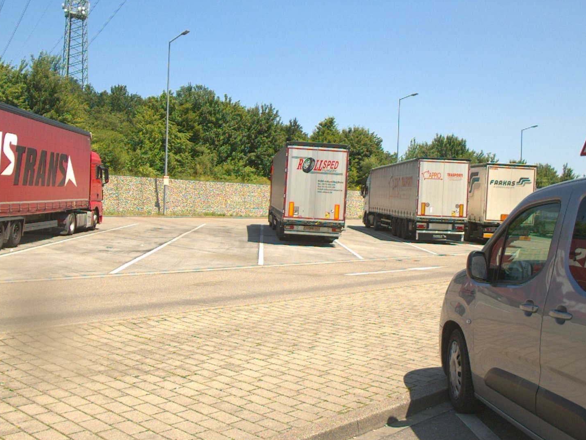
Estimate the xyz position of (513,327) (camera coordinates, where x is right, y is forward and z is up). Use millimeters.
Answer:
(1423, 4310, -661)

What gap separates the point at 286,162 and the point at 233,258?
7154 millimetres

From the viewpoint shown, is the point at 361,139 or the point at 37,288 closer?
the point at 37,288

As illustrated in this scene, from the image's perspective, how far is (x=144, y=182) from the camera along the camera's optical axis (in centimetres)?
4729

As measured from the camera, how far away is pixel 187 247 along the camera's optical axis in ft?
75.3

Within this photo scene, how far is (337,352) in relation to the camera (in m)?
6.73

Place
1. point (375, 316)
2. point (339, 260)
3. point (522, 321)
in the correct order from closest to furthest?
1. point (522, 321)
2. point (375, 316)
3. point (339, 260)

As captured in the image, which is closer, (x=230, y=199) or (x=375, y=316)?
(x=375, y=316)

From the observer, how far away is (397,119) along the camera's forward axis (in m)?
69.3

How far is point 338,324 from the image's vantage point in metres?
8.26

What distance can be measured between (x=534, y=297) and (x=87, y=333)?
491 centimetres

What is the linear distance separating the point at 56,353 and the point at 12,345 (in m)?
0.60

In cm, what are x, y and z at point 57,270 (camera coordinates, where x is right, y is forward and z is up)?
(-552, 1529, -114)

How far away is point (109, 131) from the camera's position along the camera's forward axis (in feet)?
160

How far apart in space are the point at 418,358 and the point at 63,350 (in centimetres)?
346

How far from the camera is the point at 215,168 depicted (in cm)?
5522

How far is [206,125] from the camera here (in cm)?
5750

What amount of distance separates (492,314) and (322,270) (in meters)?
12.7

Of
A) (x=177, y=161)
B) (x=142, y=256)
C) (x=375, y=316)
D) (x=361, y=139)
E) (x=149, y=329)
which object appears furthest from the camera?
(x=361, y=139)

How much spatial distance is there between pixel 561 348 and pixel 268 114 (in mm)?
58826

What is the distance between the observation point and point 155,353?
6.40 meters

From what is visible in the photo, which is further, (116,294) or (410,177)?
(410,177)

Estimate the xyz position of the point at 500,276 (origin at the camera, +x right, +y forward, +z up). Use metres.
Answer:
(1.46, 4.69, -0.38)
